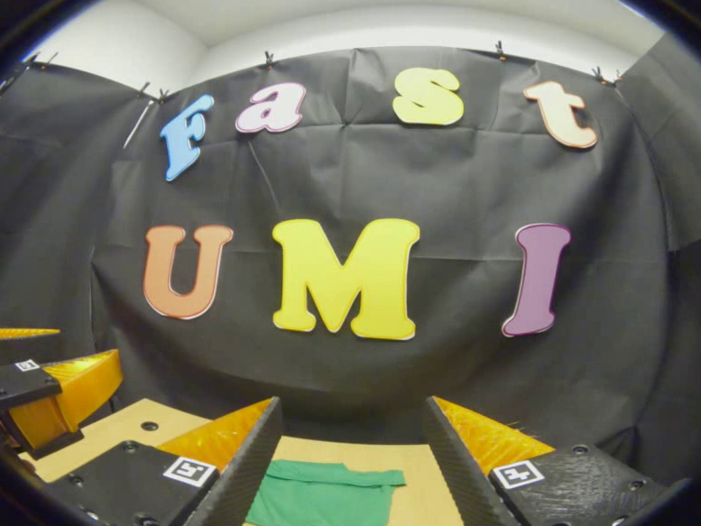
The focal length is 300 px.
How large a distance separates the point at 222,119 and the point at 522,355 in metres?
1.225

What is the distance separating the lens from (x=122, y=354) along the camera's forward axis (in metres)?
0.737

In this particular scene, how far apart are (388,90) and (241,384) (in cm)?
106.1

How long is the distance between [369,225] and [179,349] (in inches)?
26.85

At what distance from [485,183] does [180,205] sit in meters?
0.878

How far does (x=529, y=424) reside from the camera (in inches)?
22.61

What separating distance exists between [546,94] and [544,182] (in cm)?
42.3

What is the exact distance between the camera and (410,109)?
709 mm

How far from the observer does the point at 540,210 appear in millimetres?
606

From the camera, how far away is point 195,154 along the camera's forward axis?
0.803m

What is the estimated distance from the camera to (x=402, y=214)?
2.194ft

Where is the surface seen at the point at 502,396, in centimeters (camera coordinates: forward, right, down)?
(61.4, 40.4, 39.8)

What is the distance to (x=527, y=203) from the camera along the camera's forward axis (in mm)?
618

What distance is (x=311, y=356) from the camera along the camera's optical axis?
0.680 metres

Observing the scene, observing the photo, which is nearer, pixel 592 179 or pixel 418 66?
pixel 592 179

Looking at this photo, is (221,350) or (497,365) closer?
(497,365)

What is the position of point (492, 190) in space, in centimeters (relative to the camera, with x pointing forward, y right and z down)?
(64.3, 35.3, -21.0)

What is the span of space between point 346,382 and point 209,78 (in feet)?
4.514

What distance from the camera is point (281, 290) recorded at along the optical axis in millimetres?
704

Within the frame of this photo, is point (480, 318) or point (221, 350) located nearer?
point (480, 318)

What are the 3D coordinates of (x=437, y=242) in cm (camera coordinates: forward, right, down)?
(64.9, 20.1, -5.6)
